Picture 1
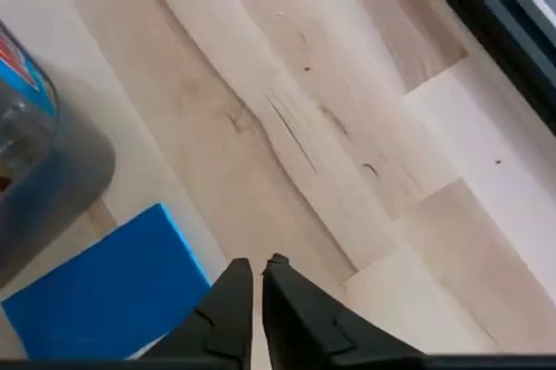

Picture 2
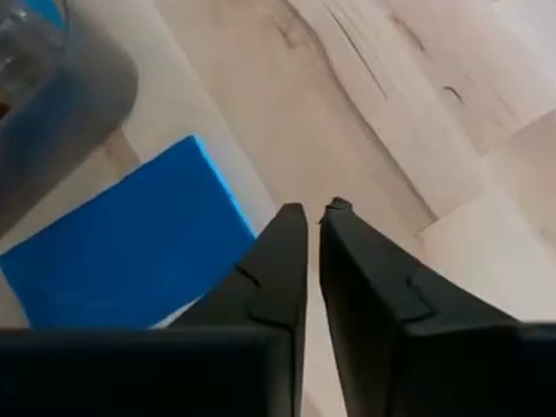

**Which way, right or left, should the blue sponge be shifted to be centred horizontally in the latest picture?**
Right

